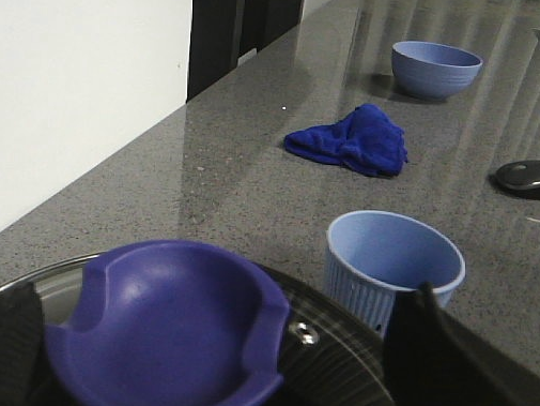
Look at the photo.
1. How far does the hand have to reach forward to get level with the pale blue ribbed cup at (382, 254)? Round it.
Looks like 0.22 m.
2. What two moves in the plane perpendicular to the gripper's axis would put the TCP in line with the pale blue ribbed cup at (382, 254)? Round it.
Shift 0.12 m to the right and 0.11 m down.
